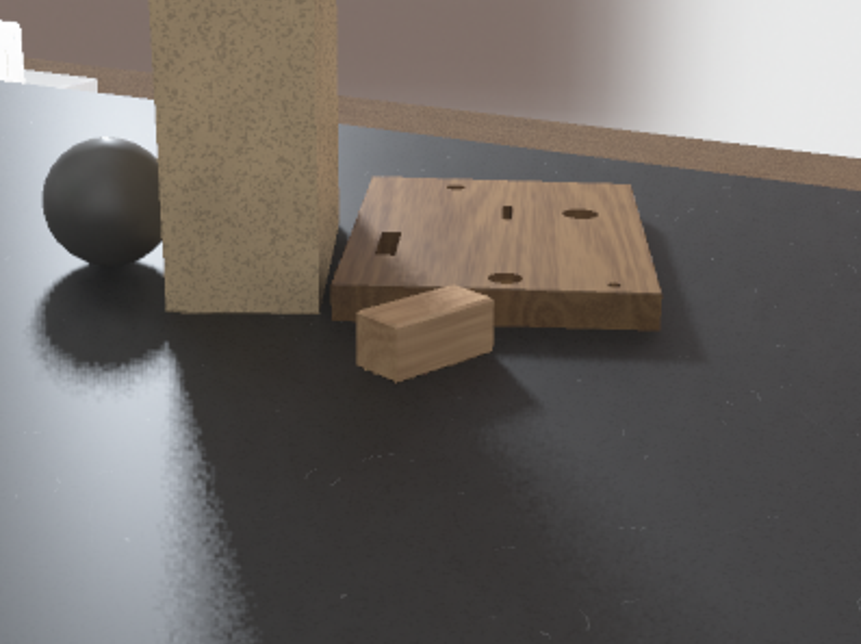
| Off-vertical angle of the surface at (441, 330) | 0° |
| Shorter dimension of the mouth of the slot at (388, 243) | 0.9 cm |
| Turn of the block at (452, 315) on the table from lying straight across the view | 42° |
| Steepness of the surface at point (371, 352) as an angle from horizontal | 90° |
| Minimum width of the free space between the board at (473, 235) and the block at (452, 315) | 1.6 cm |
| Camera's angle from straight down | 70° |
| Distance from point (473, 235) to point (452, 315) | 12.6 cm |
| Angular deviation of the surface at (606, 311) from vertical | 0° |
